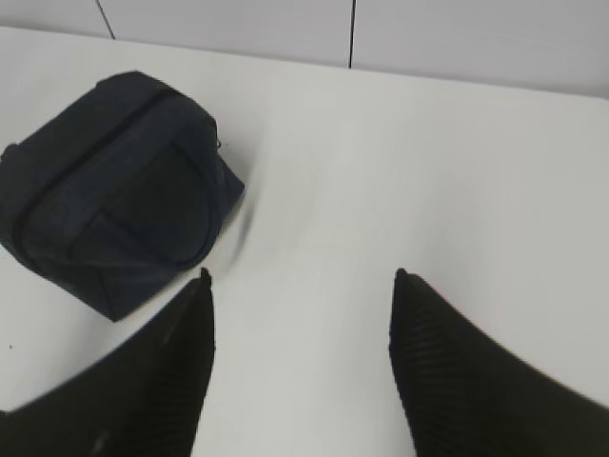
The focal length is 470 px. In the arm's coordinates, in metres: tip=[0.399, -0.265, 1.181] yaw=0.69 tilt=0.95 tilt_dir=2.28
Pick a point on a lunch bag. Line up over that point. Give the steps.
Lunch bag: at (106, 190)
Where the gripper would land: (307, 440)
Error right in the picture: about -0.173 m
Error up in the picture: about 0.186 m
Picture right, in the arm's axes = (cos(yaw), sin(yaw)) = (cos(0.69), sin(0.69)) = (0.771, 0.637)
Picture up, in the arm's axes = (-sin(yaw), cos(yaw)) = (-0.637, 0.771)
Move = error right * picture right + error up * picture up = -0.173 * (0.771, 0.637) + 0.186 * (-0.637, 0.771) = (-0.252, 0.033) m
Target = tip + move = (0.399, -0.265) + (-0.252, 0.033) = (0.147, -0.232) m
Length of the move = sqrt((-0.252)^2 + 0.033^2) = 0.254 m
Already lined up (within 0.02 m)? 0.254 >= 0.02, so no
